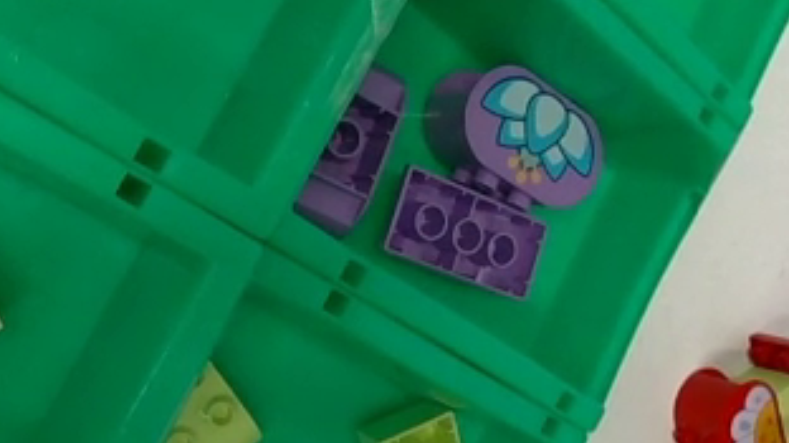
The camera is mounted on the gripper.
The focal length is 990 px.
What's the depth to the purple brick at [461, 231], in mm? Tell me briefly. The estimated depth of the purple brick at [461, 231] from the camera is 364 mm.
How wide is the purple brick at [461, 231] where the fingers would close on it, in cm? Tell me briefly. The physical width of the purple brick at [461, 231] comes out to 3.3 cm.
